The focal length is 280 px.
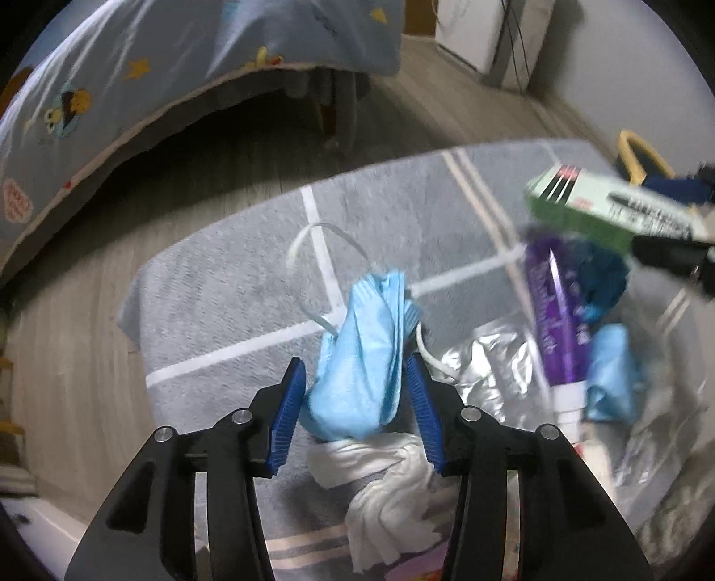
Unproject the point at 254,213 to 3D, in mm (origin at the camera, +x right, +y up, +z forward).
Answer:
(-73, 58, 178)

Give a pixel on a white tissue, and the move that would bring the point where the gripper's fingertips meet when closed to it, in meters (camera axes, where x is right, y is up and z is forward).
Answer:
(384,483), offset (0.013, -0.056, -0.021)

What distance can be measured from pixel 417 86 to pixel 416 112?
0.600 ft

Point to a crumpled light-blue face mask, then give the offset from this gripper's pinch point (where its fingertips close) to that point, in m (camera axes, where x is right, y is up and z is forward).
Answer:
[358,358], offset (0.000, 0.009, -0.021)

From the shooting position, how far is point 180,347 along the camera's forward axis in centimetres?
14.5

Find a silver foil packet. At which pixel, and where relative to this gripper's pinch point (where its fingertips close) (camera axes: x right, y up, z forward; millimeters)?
(483, 371), offset (67, -6, 2)

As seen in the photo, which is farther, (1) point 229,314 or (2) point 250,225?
(2) point 250,225

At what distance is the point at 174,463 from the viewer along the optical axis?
0.171 feet

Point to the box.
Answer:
(603, 210)

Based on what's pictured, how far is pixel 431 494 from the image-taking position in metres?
0.12

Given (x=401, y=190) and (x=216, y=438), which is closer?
(x=216, y=438)

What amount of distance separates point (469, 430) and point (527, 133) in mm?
830

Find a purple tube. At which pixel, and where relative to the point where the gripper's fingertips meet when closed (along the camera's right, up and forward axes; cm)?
[554, 322], offset (11.4, 1.9, -0.1)

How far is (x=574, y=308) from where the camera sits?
123 mm

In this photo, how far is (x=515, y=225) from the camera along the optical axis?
0.17 meters

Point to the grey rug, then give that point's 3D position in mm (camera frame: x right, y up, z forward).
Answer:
[224,304], at (-83, -6, 156)

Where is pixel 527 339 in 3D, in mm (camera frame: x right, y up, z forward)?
(101, -27, 141)

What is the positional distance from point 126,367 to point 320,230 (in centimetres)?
47.6

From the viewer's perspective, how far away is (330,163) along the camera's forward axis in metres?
0.50

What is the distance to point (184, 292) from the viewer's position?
158 millimetres

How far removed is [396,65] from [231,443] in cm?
56.3

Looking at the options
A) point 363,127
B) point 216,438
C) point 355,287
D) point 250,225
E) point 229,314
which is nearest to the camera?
point 216,438

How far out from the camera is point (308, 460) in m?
0.11
